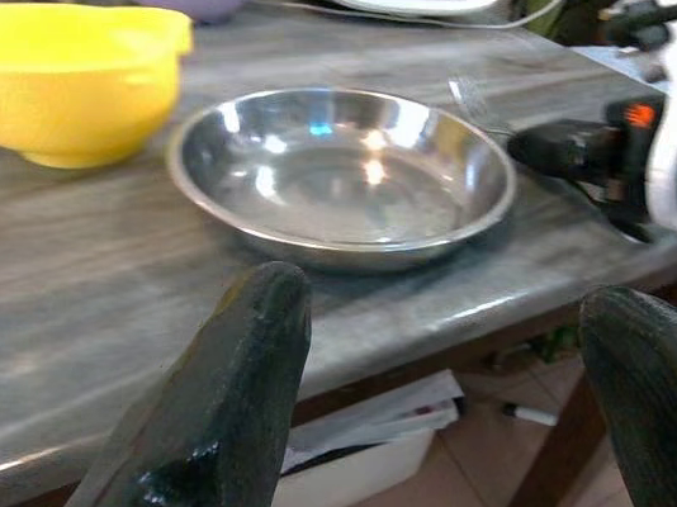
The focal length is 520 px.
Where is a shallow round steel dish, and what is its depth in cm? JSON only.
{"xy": [344, 175], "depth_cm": 28.4}
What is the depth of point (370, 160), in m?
0.29
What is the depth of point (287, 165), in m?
0.28
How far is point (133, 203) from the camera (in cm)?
24.4
